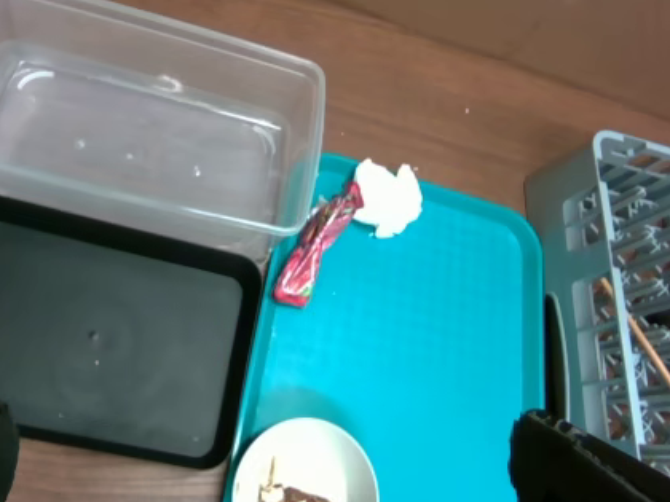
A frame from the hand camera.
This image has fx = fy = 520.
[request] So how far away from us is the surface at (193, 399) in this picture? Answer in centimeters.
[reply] That's 44.5 centimeters.
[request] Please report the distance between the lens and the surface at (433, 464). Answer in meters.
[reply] Depth: 0.505 meters.
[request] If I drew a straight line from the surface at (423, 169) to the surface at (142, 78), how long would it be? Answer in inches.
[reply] Roughly 13.1 inches.
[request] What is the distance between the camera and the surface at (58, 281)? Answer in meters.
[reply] It's about 0.435 meters away.
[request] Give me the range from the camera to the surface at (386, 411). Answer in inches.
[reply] Roughly 20.0 inches from the viewpoint.
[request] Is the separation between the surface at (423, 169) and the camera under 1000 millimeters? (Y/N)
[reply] Y
